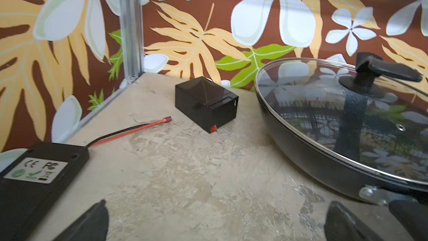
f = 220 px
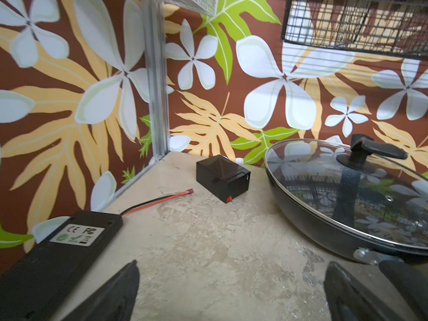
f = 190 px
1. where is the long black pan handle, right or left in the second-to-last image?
right
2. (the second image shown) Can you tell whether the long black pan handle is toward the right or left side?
right
